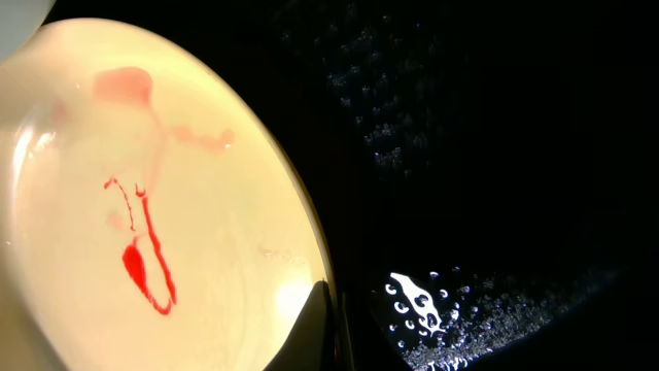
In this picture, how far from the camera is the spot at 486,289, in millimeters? 94 mm.
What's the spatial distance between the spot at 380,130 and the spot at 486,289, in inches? 2.1 in.
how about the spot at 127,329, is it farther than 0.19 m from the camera No.
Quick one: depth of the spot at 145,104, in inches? 4.3 in.
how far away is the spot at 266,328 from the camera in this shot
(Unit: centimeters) 10.8 cm.
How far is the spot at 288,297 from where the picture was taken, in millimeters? 104 mm.
